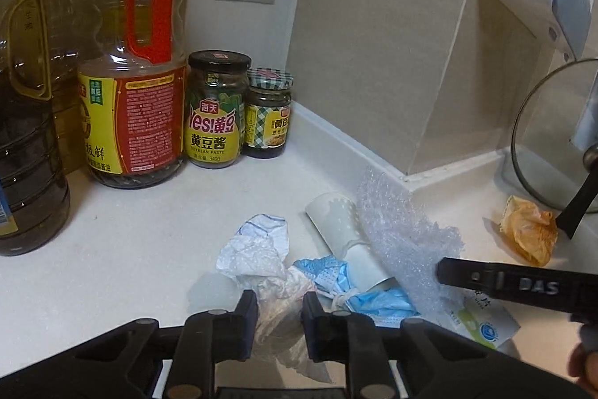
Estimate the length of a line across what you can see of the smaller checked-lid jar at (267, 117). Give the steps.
Real span: about 11.1 cm
Edges: (265, 158), (270, 68)
Apparent span = sqrt((270 - 265)^2 + (158 - 68)^2) = 90 px
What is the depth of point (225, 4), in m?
0.323
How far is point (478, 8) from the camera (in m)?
0.213
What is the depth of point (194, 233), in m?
0.289
